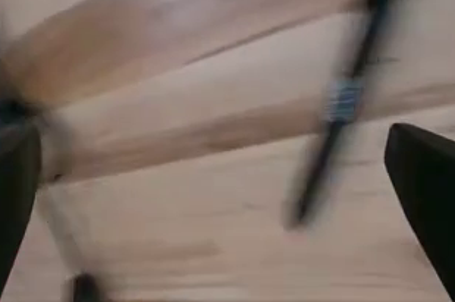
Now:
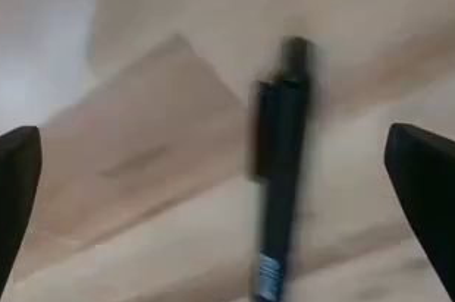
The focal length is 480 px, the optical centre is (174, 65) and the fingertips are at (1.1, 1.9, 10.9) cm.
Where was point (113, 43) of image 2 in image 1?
out of view
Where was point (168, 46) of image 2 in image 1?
out of view
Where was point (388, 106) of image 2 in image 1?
out of view
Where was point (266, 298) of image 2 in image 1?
[331, 127]
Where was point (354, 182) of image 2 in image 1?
[440, 36]
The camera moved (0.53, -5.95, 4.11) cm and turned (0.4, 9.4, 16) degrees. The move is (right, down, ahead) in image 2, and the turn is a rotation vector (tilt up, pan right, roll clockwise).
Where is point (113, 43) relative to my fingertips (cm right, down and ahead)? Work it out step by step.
Same point in image 1: out of view, so can't triangulate
Estimated depth ≈ 11.9 cm
Right of the camera = (x - centre x) · depth / focal length = (113 - 174) · 11.9 / 480 = -1.5 cm
Down from the camera = (y - centre y) · depth / focal length = (43 - 65) · 11.9 / 480 = -0.5 cm
From the fingertips = (right, down, depth) - fingertips = (-1.5, -0.5, 11.9) - (1.1, 1.9, 10.9) = (-2.6, -2.4, 1.0) cm
Between the fingers? no
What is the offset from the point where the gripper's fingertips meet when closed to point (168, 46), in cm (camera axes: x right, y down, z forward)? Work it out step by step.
Same point in image 1: out of view, so can't triangulate
Estimated depth ≈ 11.6 cm
Right of the camera = (x - centre x) · depth / focal length = (168 - 174) · 11.6 / 480 = -0.1 cm
Down from the camera = (y - centre y) · depth / focal length = (46 - 65) · 11.6 / 480 = -0.5 cm
From the fingertips = (right, down, depth) - fingertips = (-0.1, -0.5, 11.6) - (1.1, 1.9, 10.9) = (-1.2, -2.4, 0.7) cm
Between the fingers? no
